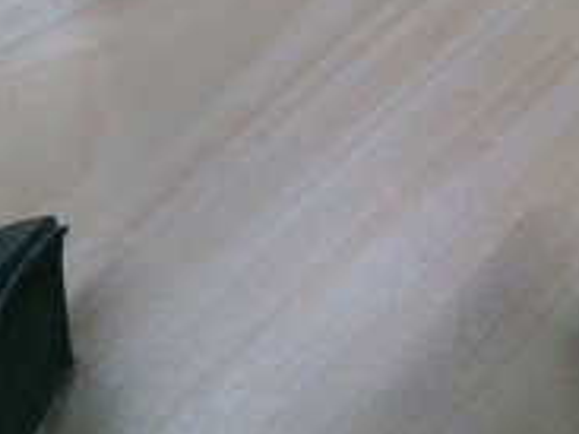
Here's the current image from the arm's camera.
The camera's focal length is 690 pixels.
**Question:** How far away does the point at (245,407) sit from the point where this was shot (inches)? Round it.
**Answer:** 4 in

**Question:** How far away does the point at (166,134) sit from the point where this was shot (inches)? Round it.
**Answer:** 5 in

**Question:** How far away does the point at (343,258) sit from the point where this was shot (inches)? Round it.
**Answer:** 5 in

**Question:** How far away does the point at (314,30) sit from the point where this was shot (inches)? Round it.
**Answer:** 5 in

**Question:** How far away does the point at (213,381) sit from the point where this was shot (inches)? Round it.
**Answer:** 4 in

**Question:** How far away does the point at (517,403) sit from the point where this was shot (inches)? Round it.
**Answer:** 4 in

